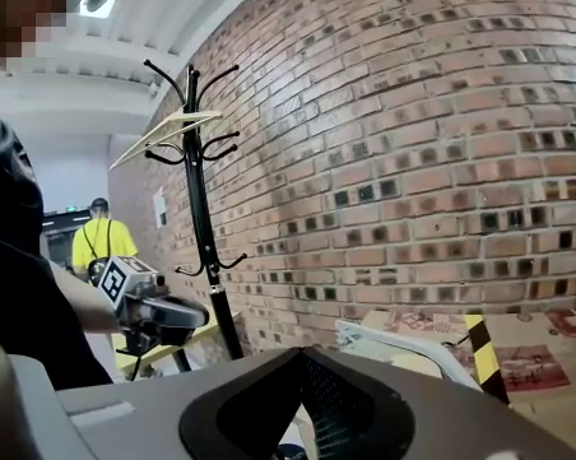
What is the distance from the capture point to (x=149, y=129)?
5.497 feet

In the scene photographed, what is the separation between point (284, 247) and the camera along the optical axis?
72.0cm

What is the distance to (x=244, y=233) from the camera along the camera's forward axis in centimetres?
85.9

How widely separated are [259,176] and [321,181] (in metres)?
0.280

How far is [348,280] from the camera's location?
0.571 metres

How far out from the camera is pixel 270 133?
0.709 metres

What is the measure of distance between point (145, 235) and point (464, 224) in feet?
8.640

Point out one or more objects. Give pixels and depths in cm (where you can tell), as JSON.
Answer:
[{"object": "rack", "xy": [198, 187], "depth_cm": 53.8}, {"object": "hangers", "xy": [402, 348]}, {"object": "cream hanger", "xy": [166, 126]}]

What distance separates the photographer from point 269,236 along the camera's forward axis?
763 millimetres

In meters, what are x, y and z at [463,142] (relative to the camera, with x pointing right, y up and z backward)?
(0.412, 0.229, -0.347)

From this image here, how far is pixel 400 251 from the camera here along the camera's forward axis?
46.8 centimetres

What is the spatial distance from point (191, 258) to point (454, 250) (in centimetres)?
138.2

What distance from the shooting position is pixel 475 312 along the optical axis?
0.338 m

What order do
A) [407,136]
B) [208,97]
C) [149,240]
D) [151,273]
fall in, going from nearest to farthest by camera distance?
[151,273], [407,136], [208,97], [149,240]

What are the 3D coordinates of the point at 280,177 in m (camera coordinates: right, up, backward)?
(-0.026, 0.190, -0.699)

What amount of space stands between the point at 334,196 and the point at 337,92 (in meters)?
0.332

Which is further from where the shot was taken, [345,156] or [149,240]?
[149,240]

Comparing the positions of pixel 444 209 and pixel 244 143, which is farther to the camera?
pixel 244 143
